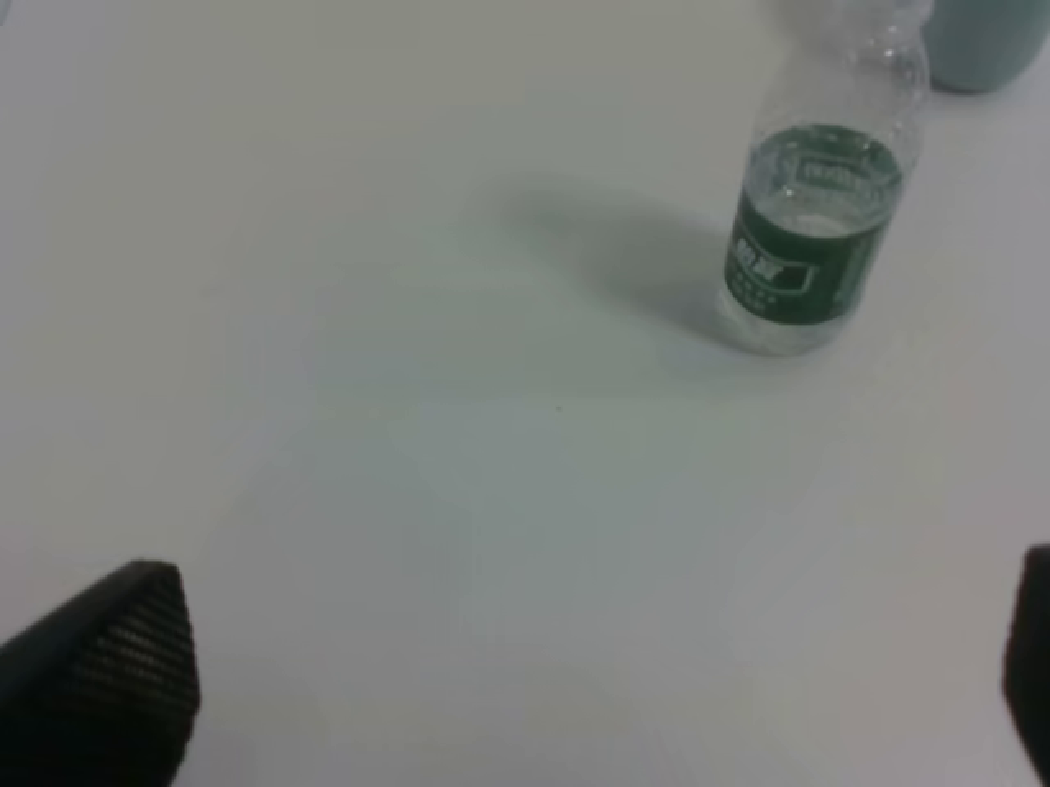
> Which direction in the image, down or up, should the dark green label be moved toward the teal cup?
up
> What displacement of the teal cup at (981, 41), in camera-frame left/right, up/down and forward/back, would make it coincide with the bottle at (837, 143)? [centimeters]
left 11.3 centimeters / down 8.6 centimeters / back 14.6 centimeters
> If the fingers spread to 2 centimeters, is the dark green label too wide for them? Return a boolean.
true
